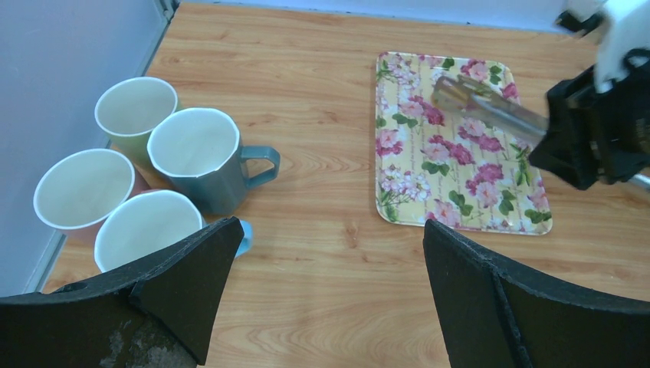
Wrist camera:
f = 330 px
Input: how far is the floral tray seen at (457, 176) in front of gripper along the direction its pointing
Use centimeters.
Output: 20.1 centimeters along the approach axis.
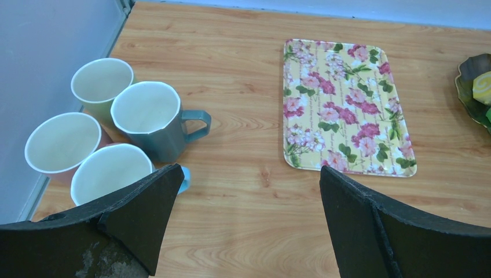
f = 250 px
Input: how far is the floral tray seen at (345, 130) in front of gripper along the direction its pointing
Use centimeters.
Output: 20.8 centimeters along the approach axis.
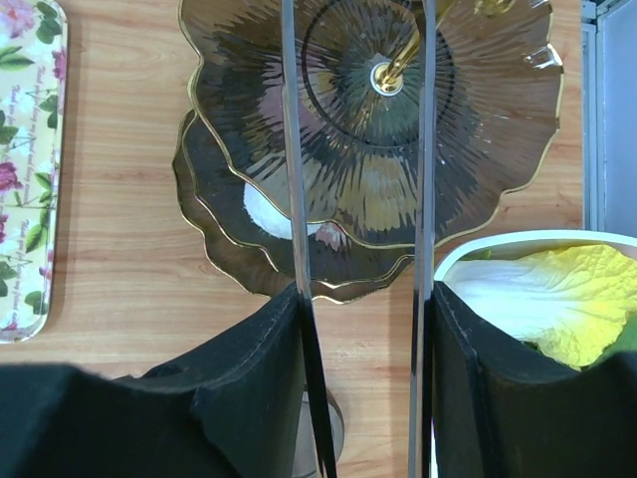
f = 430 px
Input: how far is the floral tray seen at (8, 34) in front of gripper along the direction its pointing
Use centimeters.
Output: 28.5 centimeters along the approach axis.
